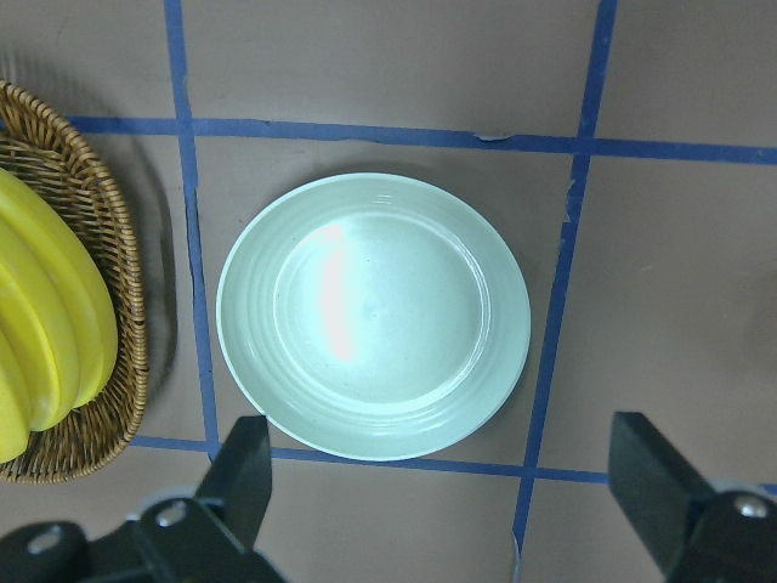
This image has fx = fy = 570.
1. Is the gripper lined up with the plate at (373,298) to within 2 centimeters? Write 1 for yes and 0 for no.
0
2. Left or right: where is the basket at (44,151) relative to the jaws?
Left
3. At what distance from the camera does the basket at (44,151) appear in centimeters? A rough figure will do.
About 34 centimeters
4. How much do I need to move up or down, in my own frame, to center the gripper on the basket at (44,151) in centimeters? A rough figure will do.
Up 8 centimeters
5. In the direction the gripper is pointing, how far off is the plate at (373,298) in centimeters? A rough figure will do.
About 21 centimeters
